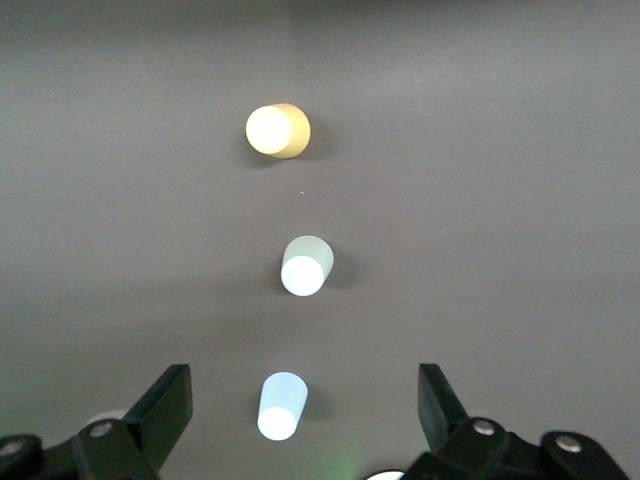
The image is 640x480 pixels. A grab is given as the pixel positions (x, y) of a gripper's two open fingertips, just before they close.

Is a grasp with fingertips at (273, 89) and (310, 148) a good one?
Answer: No

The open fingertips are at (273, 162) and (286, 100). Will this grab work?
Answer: Yes

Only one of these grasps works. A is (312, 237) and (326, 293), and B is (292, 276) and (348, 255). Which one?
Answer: A

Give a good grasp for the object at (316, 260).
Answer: [[277, 259], [332, 273]]

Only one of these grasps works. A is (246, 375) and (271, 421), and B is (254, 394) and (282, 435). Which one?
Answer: B

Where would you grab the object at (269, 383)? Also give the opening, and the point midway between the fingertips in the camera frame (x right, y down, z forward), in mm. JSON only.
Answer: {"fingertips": [[254, 403], [306, 414]], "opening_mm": 82, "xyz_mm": [-65, 260, 598]}

